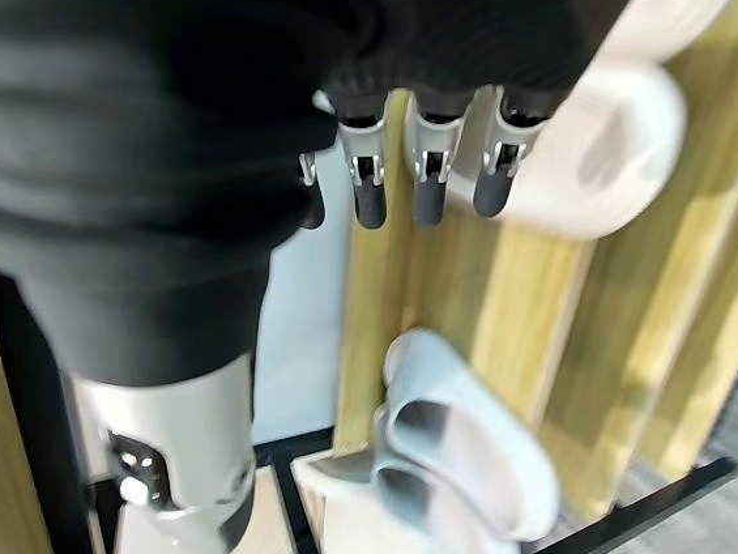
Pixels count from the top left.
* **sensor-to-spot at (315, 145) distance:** 0.064m.
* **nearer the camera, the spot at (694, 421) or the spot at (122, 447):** The spot at (122, 447).
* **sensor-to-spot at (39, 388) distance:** 0.197m.
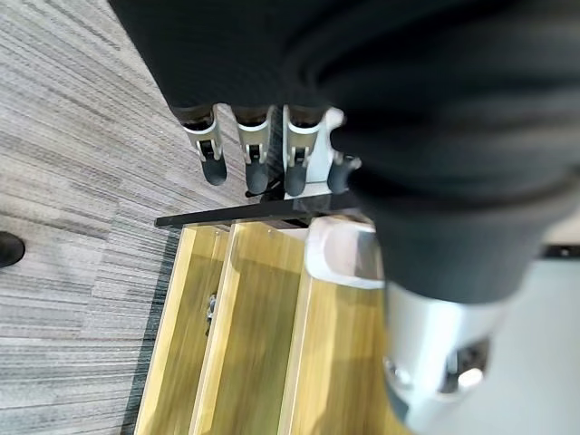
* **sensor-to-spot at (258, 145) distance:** 0.148m.
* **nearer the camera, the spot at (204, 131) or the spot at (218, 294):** The spot at (204, 131).
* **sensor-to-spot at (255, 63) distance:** 0.060m.
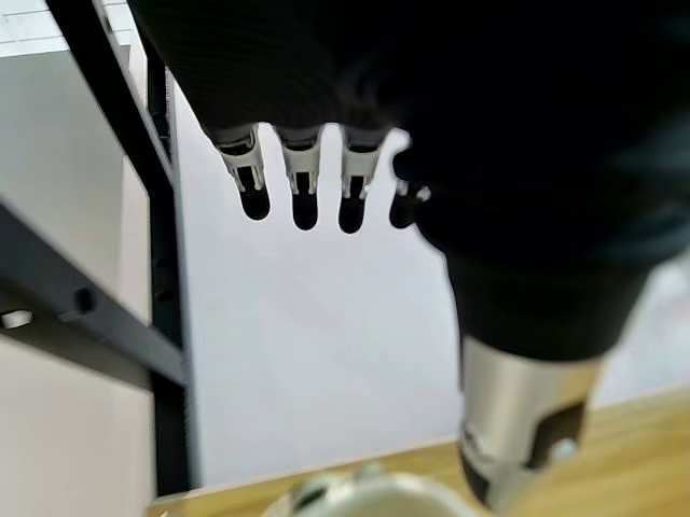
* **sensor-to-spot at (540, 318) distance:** 0.066m.
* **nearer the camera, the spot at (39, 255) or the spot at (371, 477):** The spot at (39, 255).
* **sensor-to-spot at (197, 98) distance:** 0.069m.
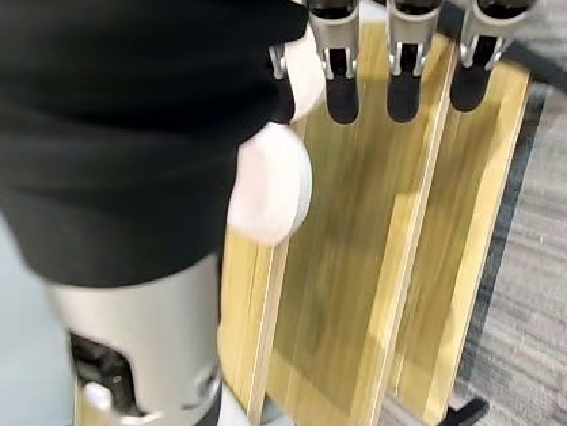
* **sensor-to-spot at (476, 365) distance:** 0.665m.
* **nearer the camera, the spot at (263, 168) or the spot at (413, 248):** The spot at (263, 168).
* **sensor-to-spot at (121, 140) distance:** 0.048m.
